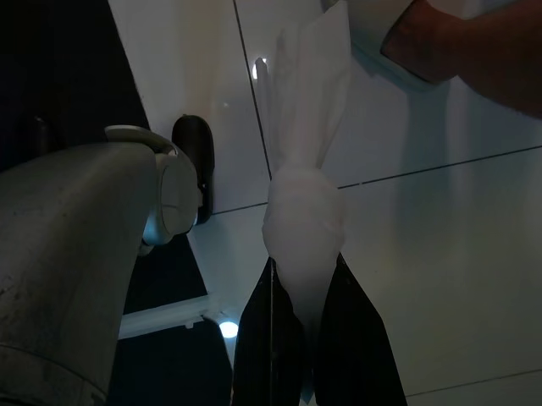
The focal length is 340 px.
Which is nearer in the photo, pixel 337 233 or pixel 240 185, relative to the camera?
pixel 337 233

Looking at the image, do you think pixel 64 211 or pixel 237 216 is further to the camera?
pixel 237 216

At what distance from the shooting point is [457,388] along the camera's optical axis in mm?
848

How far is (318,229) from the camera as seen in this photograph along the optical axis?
7.7 cm

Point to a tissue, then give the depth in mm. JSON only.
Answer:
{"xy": [304, 203], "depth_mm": 81}

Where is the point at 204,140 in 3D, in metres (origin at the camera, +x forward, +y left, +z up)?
(0.589, 0.115, 0.099)

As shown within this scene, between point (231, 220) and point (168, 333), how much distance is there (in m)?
0.294

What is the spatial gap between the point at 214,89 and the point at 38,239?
19.43 inches

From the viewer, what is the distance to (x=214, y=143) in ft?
1.978

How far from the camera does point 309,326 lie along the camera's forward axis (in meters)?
0.070

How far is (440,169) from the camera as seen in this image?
25.53 inches

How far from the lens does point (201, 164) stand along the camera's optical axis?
0.589 m

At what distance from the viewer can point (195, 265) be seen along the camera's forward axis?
0.688 metres

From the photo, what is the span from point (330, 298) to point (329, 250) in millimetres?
11

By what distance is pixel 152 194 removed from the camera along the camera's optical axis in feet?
0.888

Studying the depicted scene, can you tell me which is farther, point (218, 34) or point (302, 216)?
point (218, 34)

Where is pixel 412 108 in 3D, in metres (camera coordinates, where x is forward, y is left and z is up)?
(0.604, -0.249, 0.159)

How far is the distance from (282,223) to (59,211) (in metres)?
0.109
